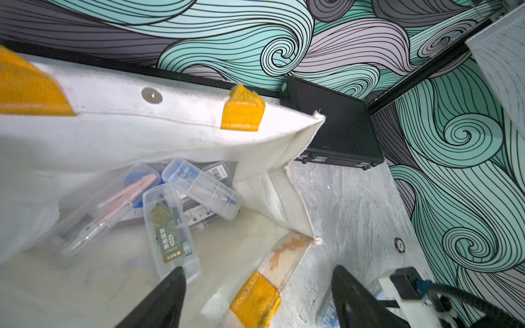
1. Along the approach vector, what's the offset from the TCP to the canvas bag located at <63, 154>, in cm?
approximately 7.0 cm
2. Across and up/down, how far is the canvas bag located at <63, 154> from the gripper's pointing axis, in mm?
left: 153 mm, up: 32 mm
